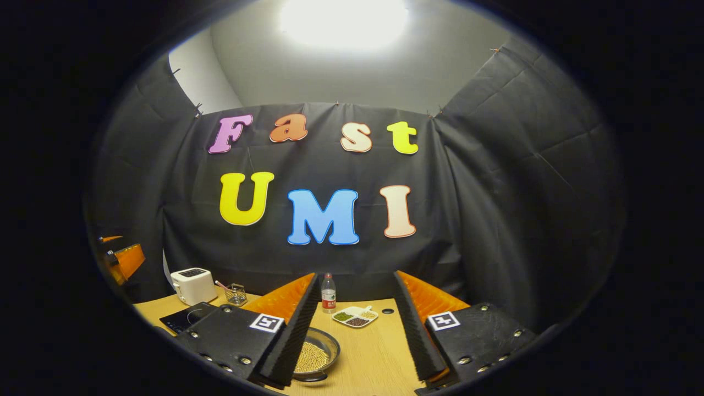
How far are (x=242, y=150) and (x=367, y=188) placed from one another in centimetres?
79.2

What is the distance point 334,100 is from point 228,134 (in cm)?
200.2

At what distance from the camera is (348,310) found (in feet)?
2.063

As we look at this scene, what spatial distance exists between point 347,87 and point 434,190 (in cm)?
221.4

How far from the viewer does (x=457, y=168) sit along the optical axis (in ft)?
2.639

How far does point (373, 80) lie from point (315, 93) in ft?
2.877

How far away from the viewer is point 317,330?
479mm

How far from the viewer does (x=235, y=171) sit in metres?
0.839

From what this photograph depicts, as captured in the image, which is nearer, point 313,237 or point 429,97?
point 313,237

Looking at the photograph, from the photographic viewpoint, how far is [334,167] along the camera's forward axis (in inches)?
35.80

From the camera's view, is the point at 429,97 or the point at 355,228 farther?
the point at 429,97

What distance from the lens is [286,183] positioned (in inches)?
34.21

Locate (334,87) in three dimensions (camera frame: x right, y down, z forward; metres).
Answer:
(-0.268, -1.889, 2.051)

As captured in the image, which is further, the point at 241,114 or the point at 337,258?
the point at 241,114

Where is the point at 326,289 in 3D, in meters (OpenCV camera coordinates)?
(-0.111, 0.408, 0.647)

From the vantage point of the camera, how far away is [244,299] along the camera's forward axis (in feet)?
1.956

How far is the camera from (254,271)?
75.1 centimetres

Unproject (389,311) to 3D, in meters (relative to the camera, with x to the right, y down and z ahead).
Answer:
(0.157, 0.538, 0.624)

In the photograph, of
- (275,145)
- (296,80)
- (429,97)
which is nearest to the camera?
(275,145)

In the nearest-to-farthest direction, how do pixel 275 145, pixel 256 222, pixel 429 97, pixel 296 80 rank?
pixel 256 222 → pixel 275 145 → pixel 296 80 → pixel 429 97

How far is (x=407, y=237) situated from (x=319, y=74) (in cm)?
248.2

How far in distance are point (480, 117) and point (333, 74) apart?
2.135 metres

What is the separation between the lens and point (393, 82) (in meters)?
1.911
